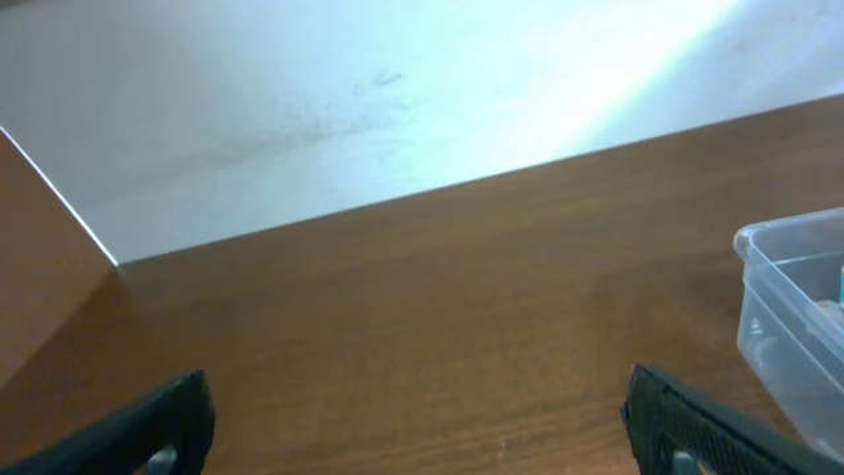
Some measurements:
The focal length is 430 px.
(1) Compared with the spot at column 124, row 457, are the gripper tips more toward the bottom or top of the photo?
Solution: top
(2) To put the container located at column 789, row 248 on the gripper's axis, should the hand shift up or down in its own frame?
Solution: down
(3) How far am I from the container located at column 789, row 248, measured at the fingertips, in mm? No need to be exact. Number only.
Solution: 304
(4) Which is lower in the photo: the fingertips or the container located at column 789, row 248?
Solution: the fingertips
